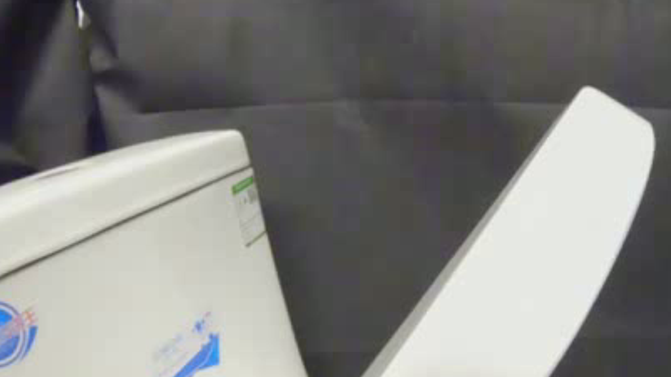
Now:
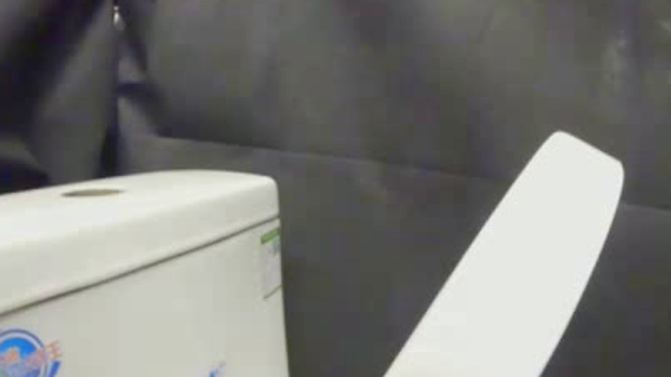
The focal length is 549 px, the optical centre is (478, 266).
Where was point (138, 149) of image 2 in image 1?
[122, 130]
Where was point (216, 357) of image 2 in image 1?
[200, 308]
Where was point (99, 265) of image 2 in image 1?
[61, 233]
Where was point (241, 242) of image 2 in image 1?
[211, 193]
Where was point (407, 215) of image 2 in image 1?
[395, 150]
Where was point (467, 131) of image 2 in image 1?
[439, 59]
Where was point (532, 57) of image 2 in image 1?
out of view
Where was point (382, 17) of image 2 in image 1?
out of view
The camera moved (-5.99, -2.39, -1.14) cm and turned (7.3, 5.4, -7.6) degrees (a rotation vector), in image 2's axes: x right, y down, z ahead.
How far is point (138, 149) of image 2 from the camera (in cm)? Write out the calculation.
Same point in image 1: (122, 130)
Lens distortion: too large to triangulate
Depth by eye ≈ 55.7 cm
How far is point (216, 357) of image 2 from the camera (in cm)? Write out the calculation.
Same point in image 1: (200, 308)
Lens distortion: too large to triangulate
Depth by eye ≈ 37.0 cm
